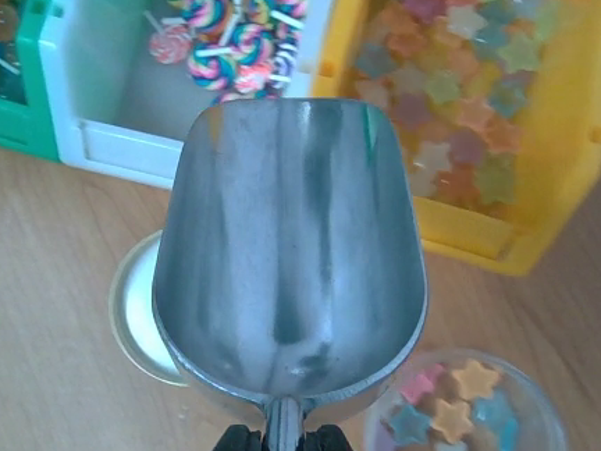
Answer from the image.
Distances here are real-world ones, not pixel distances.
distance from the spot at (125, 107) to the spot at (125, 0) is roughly two inches
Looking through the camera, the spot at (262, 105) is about five inches away.
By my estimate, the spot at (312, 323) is four inches from the camera.
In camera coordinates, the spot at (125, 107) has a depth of twelve inches.
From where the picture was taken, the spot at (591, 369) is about eleven inches away.
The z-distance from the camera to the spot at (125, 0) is eleven inches.
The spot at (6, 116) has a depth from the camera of ten inches.
